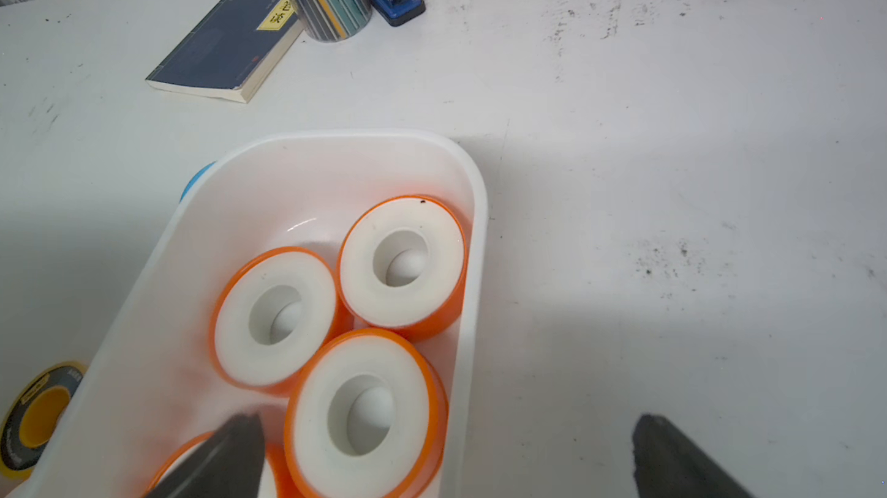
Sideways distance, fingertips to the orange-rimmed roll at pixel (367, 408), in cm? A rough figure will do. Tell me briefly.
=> From here, 4 cm to the left.
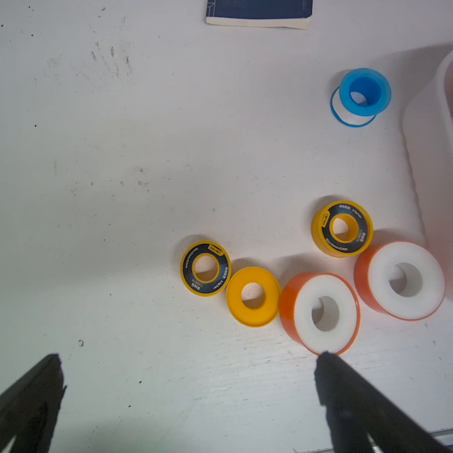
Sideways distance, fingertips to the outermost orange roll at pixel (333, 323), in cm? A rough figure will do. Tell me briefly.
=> From here, 13 cm to the right.
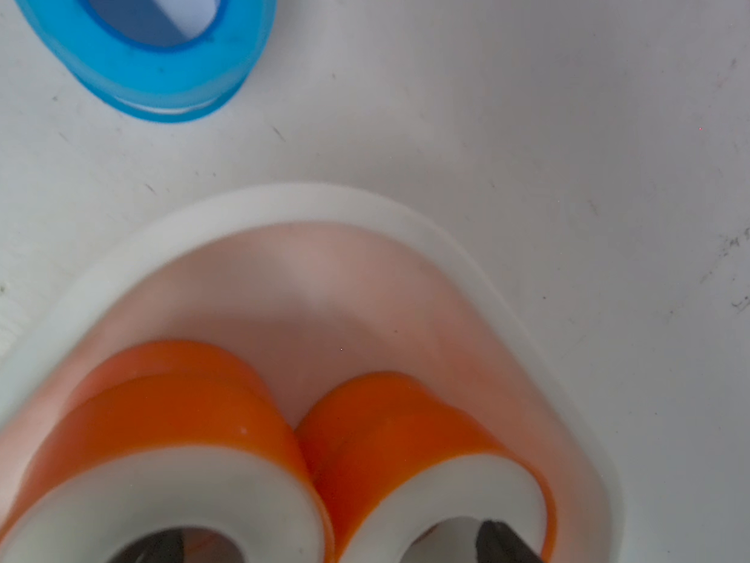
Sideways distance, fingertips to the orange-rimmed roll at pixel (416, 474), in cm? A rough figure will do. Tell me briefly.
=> From here, 2 cm to the right.
